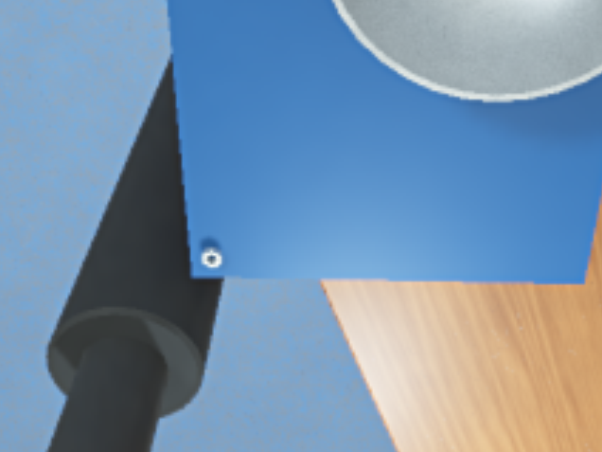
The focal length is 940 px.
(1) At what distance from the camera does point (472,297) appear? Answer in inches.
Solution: 21.5 in
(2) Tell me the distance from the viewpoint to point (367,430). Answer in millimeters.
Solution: 1814 mm
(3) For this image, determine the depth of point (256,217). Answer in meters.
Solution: 0.520 m
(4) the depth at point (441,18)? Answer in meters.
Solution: 0.422 m
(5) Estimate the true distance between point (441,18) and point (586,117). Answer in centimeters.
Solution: 10.4 cm
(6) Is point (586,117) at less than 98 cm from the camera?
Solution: yes
